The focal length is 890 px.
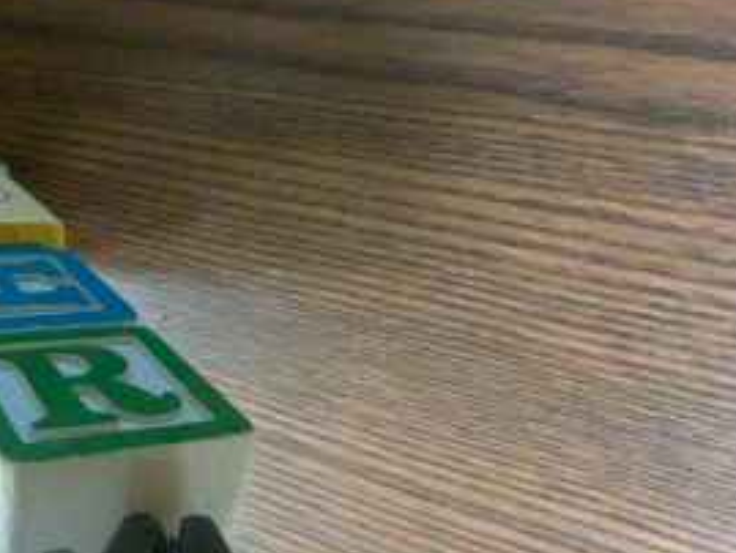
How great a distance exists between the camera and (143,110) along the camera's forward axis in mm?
164

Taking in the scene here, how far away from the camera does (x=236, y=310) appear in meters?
0.166

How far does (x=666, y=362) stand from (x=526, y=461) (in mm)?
27

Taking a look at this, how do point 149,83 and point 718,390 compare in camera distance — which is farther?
point 149,83

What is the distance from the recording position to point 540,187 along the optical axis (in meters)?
0.143

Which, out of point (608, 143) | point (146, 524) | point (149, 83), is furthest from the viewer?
point (149, 83)

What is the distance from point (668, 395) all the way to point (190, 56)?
9.5 centimetres

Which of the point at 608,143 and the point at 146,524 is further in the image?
the point at 608,143

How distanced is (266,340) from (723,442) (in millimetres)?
73

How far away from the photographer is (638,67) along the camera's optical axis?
13.5 centimetres

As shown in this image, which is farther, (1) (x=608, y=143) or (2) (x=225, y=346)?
(2) (x=225, y=346)

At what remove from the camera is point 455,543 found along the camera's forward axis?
6.33 inches

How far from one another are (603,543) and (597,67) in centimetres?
7.3

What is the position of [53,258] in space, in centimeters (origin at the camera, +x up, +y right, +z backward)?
(0.3, -4.7, -12.9)

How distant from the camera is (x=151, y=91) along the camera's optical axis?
0.162 meters

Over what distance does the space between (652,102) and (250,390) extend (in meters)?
0.083

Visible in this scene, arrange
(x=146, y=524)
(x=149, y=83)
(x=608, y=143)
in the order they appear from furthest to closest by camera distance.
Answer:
(x=149, y=83)
(x=608, y=143)
(x=146, y=524)

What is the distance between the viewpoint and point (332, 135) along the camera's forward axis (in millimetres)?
152

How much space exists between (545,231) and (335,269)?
35mm

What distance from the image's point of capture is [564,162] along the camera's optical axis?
14.1 cm

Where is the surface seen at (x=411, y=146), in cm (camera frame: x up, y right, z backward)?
(2.1, 0.6, -14.8)

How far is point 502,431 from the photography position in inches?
6.04

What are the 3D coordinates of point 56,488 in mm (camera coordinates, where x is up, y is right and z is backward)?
(-21, -31, -85)
